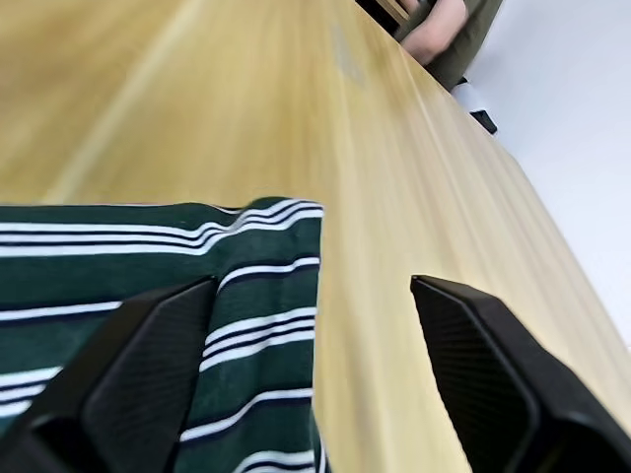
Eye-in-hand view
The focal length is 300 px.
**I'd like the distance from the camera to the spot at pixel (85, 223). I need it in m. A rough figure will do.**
0.11 m.

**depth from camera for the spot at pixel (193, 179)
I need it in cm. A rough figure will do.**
15 cm.

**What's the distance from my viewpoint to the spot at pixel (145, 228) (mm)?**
121 mm.

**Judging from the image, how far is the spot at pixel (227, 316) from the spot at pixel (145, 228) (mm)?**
52 mm.

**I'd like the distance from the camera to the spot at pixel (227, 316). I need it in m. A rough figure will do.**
0.10 m.

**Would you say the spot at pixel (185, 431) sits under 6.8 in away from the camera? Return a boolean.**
True

